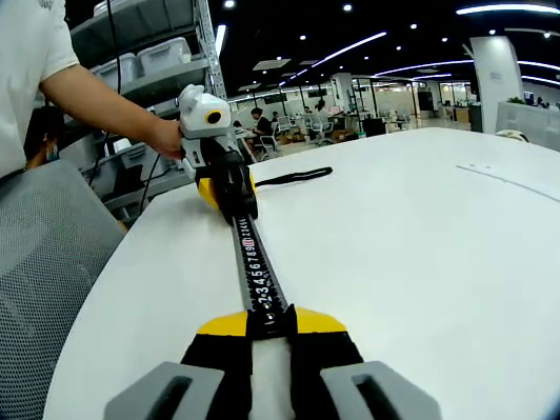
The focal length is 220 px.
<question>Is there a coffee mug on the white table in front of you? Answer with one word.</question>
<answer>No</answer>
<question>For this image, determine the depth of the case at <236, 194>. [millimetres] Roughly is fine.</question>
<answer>Its depth is about 271 millimetres.</answer>
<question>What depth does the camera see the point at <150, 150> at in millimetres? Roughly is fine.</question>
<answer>I'd estimate 1091 millimetres.</answer>
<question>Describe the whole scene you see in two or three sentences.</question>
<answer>A tape measure's dark blade stretches across a white table toward my yellow-tipped fingers, and its body is at the far end, where a person's arm reaches toward a white gripper-like device. There is a grey mesh chair on the left, with shelves of storage bins behind it. The background is a large office with chairs, people, glass partitions and ceiling lights.</answer>
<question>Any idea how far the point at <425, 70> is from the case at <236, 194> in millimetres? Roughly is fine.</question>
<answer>Just about 7209 millimetres.</answer>
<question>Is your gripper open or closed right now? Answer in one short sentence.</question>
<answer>It is closed on the end of the tape measure's blade.</answer>
